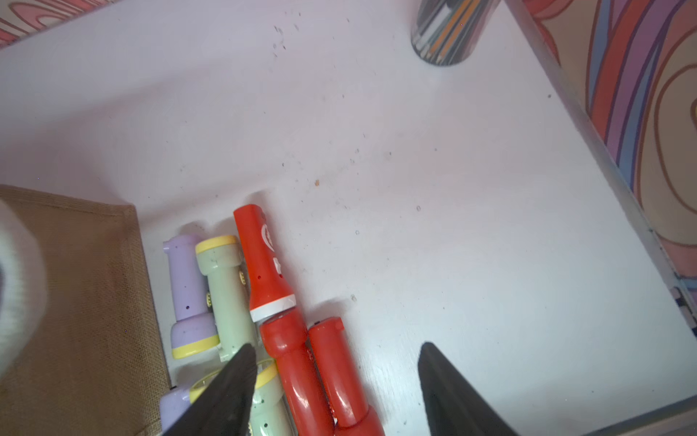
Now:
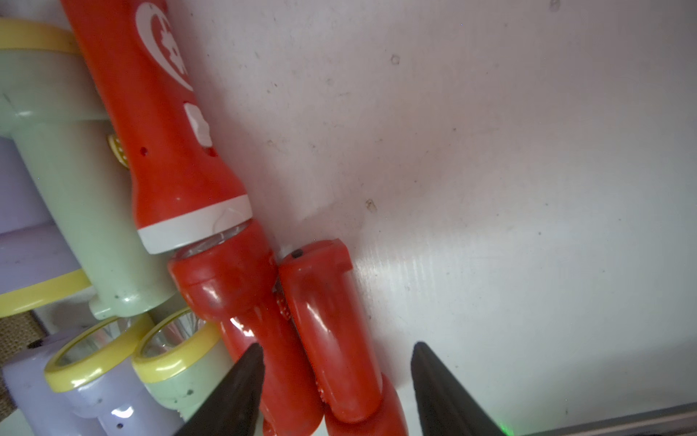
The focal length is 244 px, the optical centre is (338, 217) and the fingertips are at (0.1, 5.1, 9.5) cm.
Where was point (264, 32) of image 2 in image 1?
[303, 226]
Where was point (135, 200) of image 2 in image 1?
[251, 297]
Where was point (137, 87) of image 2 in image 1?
[258, 253]
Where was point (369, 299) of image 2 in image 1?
[358, 354]
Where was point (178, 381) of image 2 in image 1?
[256, 394]
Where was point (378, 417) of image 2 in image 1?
[362, 424]
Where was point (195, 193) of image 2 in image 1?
[275, 293]
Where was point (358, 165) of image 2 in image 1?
[345, 278]
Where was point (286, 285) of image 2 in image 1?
[311, 340]
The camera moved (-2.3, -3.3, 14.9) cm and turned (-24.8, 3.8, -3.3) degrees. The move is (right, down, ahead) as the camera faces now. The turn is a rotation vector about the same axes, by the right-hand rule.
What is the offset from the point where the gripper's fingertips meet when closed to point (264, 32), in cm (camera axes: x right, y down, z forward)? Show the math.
Match in image 1: (303, 226)
Lens distortion: small, but non-square pixels can throw off triangulation
Estimated depth: about 12.1 cm
Right of the camera: about -3.7 cm
Down from the camera: about -8.6 cm
From the fingertips = (right, down, depth) - fingertips = (-3.7, -8.6, 12.1) - (0.1, 5.1, 9.5) = (-3.8, -13.7, 2.6) cm
Between the fingers? no
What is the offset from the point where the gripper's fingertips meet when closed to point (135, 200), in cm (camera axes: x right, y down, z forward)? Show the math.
Match in image 1: (251, 297)
Lens distortion: small
With the camera's turn undone = (251, 297) rotated by (24.8, -3.8, 3.3) degrees = (235, 184)
Shift in x = 235 - 135 = 100 px
Pixels from centre = 235 - 338 = -103 px
Depth = (focal length * move right - pixels from centre * move ahead) / shift = (244 * (-2.3) - (-103) * 14.9) / 100 = (-561.2 - (-1534.7)) / 100 = 973.5 / 100 = 9.7 cm
Right of the camera = (x - centre x) * depth / focal length = (135 - 338) * 9.7 / 244 = -8.1 cm
Down from the camera = (y - centre y) * depth / focal length = (200 - 217) * 9.7 / 244 = -0.7 cm
From the fingertips = (right, down, depth) - fingertips = (-8.1, -0.7, 9.7) - (0.1, 5.1, 9.5) = (-8.2, -5.8, 0.2) cm
Between the fingers? no
